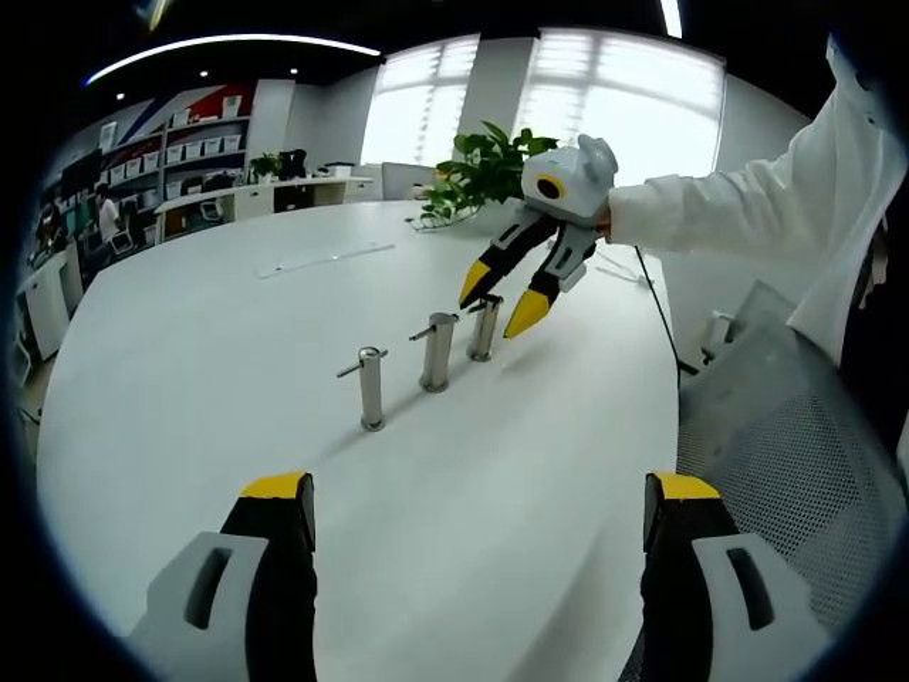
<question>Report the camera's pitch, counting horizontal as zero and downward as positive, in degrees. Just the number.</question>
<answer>32</answer>
